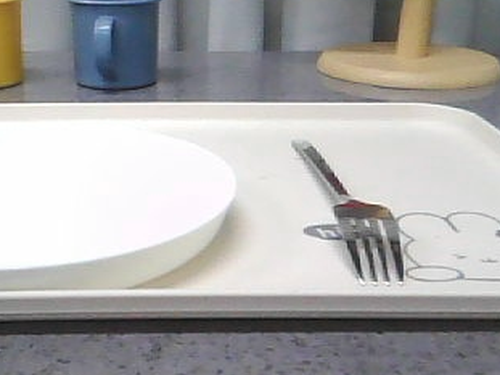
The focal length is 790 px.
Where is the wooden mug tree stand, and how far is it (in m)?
(410, 61), 0.665 m
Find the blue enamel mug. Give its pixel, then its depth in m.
(114, 29), 0.592 m
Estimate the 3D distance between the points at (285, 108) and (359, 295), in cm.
26.4
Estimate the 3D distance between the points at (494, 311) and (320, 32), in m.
0.557
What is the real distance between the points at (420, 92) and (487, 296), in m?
0.387
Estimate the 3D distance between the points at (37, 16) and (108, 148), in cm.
39.2
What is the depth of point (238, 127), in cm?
50.3
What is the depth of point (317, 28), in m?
0.771
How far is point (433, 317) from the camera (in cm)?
26.9
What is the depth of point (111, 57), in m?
0.598
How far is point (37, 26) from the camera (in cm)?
76.6
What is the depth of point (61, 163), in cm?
42.7
